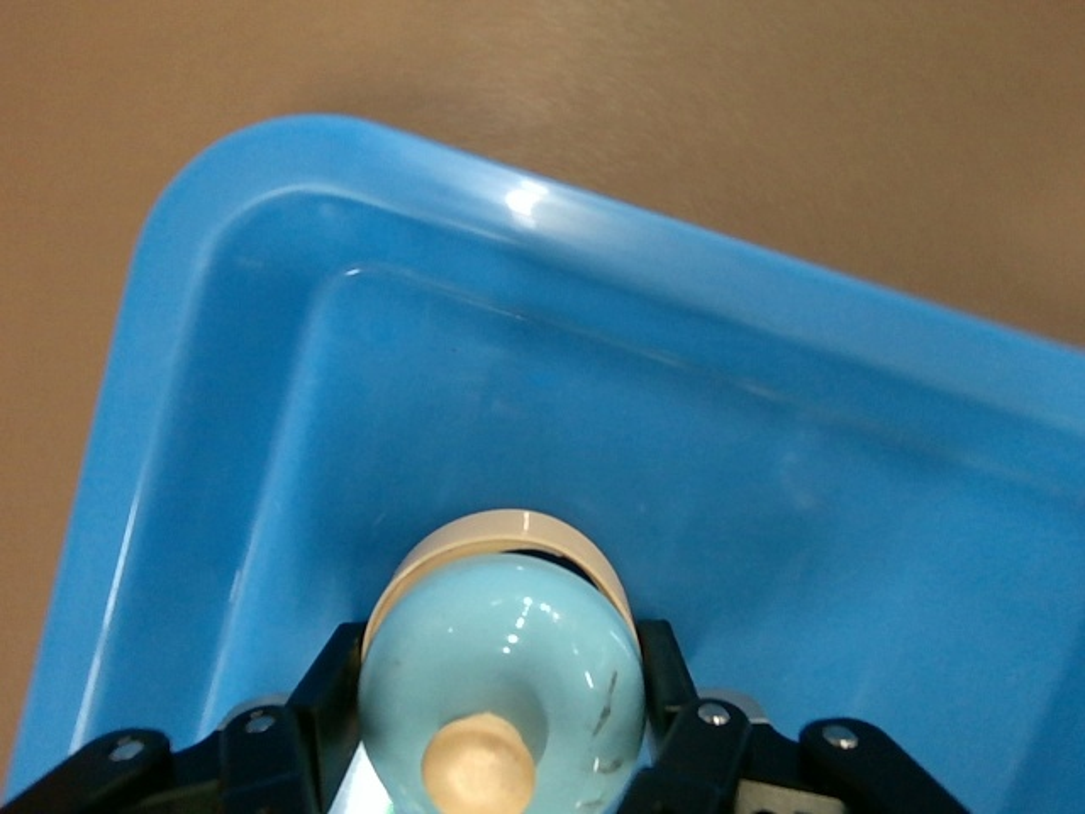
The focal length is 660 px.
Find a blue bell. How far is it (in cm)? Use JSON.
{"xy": [502, 679], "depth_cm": 11.5}
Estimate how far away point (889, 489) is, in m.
0.15
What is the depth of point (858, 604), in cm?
15.3
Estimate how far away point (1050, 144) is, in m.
0.14
